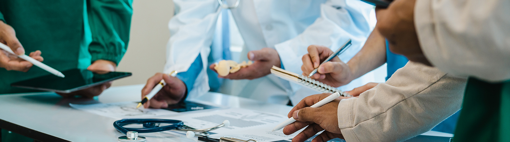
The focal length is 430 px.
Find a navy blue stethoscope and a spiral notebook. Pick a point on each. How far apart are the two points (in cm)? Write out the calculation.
Navy blue stethoscope: pixel (158, 128), depth ≈ 74.7 cm
Spiral notebook: pixel (305, 81), depth ≈ 83.5 cm
Offset in the image plane ≈ 27.9 cm
Depth offset = 83.5 − 74.7 = 8.8 cm
Straight-line distance = √(offset in the image plane² + depth offset²) = √(27.9² + 8.8²) = 29.3 cm
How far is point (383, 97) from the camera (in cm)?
62.3
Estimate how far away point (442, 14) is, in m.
0.440
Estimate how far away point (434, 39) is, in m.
0.450
